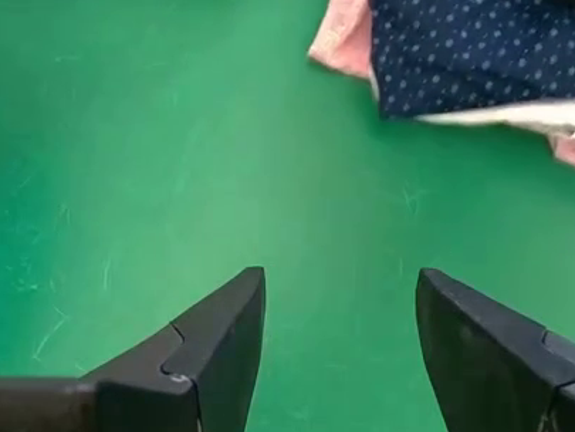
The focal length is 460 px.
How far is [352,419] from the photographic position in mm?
316

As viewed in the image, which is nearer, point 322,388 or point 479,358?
point 479,358

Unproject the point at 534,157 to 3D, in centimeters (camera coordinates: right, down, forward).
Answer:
(21.3, -5.1, 39.5)

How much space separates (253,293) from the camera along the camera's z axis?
0.291 feet

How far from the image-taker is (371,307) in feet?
1.12

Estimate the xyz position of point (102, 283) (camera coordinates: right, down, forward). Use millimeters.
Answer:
(-134, 49, 333)

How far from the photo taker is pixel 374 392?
1.059 ft

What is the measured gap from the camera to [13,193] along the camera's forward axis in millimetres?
348

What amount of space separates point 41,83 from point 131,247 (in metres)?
0.17

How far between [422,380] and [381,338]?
0.131 feet

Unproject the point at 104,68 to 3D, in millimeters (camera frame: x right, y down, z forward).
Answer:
(-157, -125, 388)

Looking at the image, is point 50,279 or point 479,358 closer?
point 479,358

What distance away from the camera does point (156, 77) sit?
390 millimetres

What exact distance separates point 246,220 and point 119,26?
0.21m

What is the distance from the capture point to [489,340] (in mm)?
70

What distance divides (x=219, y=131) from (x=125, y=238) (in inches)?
4.47

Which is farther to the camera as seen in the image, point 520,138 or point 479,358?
point 520,138

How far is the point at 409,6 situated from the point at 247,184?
18.4 centimetres

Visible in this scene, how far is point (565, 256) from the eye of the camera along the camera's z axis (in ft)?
1.21

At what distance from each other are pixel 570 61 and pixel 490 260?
6.13 inches

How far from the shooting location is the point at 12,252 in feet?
1.10
